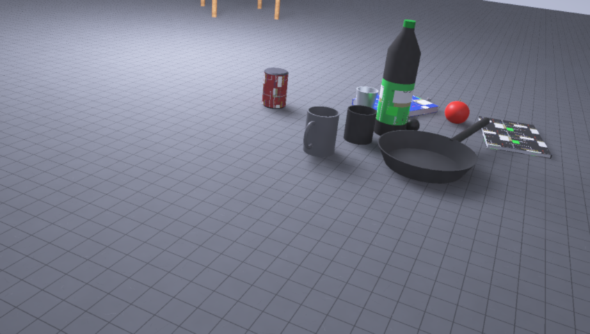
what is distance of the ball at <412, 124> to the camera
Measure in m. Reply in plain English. The depth of the ball at <412, 124> is 1.38 metres.
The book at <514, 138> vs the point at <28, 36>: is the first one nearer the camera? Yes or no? yes
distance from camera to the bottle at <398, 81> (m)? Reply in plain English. The depth of the bottle at <398, 81> is 1.28 metres.
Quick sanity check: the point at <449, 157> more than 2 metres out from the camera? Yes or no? no
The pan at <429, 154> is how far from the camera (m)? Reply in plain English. In camera coordinates, the pan at <429, 154> has a depth of 1.26 metres.
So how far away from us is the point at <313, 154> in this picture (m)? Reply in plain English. From the lens, the point at <313, 154> is about 1.19 metres away.
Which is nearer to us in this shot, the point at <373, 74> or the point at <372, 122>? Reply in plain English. Between the point at <373, 74> and the point at <372, 122>, the one more in the foreground is the point at <372, 122>.
